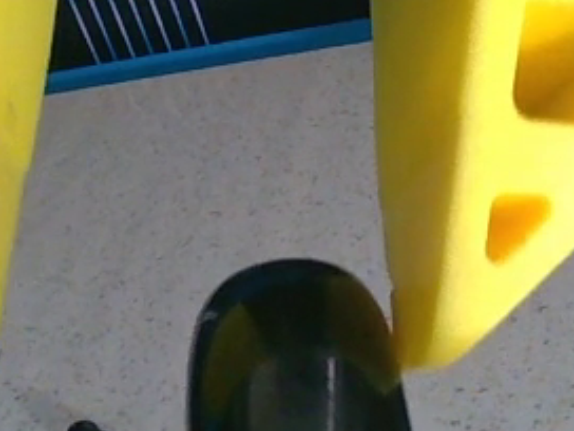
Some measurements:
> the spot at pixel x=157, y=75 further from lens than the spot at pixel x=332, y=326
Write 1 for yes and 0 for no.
1
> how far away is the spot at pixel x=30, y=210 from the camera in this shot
58.3 centimeters
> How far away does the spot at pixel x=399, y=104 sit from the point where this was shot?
8.9 centimeters
